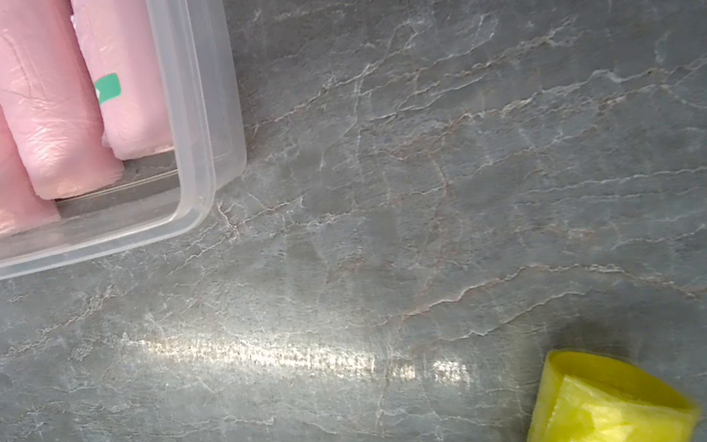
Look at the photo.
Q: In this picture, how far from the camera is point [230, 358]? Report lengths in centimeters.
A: 25.0 cm
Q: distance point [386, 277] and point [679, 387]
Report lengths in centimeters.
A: 14.5 cm
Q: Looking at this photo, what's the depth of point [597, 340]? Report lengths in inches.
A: 9.3 in
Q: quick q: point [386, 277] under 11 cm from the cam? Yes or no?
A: no
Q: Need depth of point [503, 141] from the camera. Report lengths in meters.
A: 0.221 m
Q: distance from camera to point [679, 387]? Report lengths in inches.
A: 9.4 in
